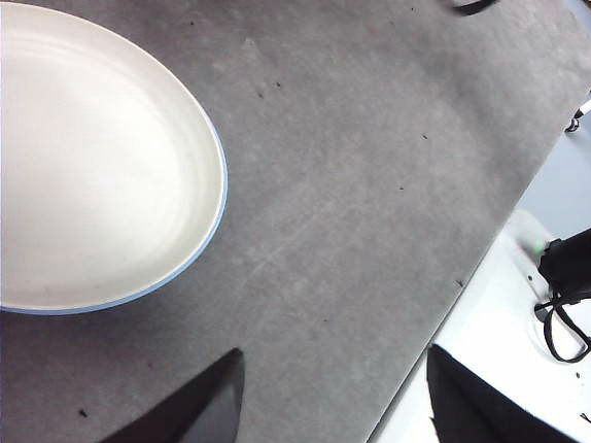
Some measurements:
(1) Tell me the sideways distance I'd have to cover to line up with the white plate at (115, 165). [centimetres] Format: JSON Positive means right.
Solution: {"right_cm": -14.9}
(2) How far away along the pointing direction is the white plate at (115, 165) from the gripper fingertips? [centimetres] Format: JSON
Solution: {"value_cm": 20.8}
